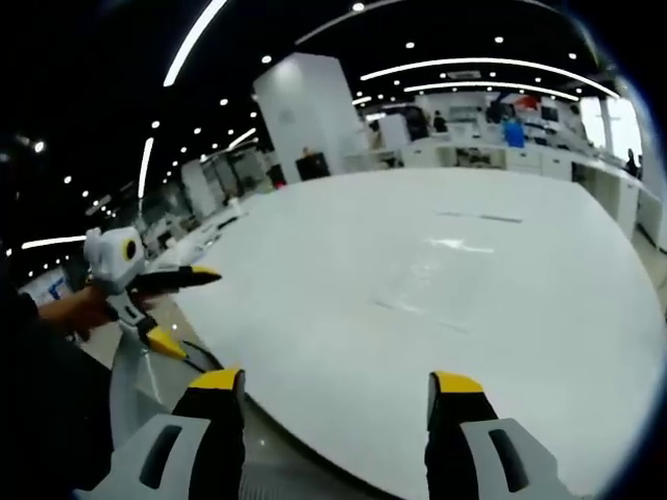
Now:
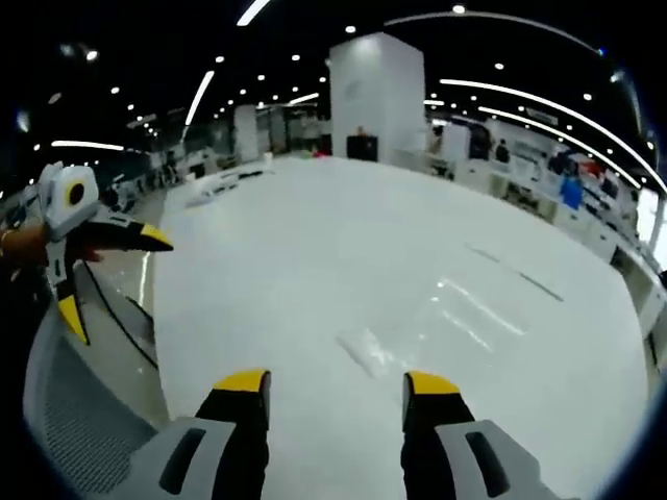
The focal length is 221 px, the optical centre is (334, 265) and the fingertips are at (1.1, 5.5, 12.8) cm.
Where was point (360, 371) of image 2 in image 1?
[393, 312]
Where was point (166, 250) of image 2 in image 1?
[215, 280]
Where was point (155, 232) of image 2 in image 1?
[205, 268]
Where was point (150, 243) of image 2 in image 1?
[202, 278]
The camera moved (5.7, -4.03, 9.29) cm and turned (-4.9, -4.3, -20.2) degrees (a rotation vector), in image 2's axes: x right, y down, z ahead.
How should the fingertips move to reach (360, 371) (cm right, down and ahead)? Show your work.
Match in image 1: (393, 312)
Lens distortion: too large to triangulate
Estimated depth ≈ 21.0 cm
Right of the camera ≈ 2.6 cm
Down from the camera ≈ 11.0 cm
Offset = (right, down, depth) − fingertips = (2.6, 11.0, 21.0) − (1.1, 5.5, 12.8) = (1.5, 5.5, 8.2) cm
Between the fingers? no
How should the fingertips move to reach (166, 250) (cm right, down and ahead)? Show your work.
Match in image 1: (215, 280)
Lens distortion: too large to triangulate
Estimated depth ≈ 20.7 cm
Right of the camera ≈ -20.1 cm
Down from the camera ≈ -1.8 cm
Offset = (right, down, depth) − fingertips = (-20.1, -1.8, 20.7) − (1.1, 5.5, 12.8) = (-21.2, -7.3, 7.9) cm
Between the fingers? no
